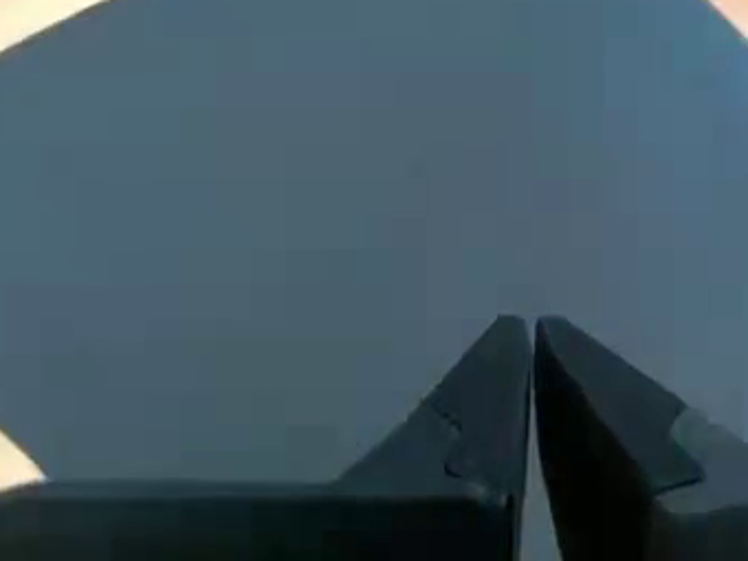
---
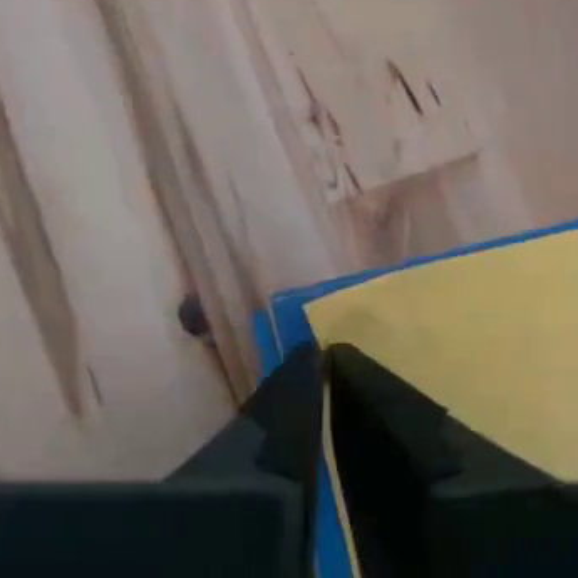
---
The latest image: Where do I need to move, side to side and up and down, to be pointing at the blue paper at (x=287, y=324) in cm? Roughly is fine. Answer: left 1; up 0
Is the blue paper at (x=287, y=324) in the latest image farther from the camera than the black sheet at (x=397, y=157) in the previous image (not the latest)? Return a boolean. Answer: False
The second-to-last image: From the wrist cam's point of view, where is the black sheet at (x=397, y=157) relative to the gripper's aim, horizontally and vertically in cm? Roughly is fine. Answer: left 3; up 1
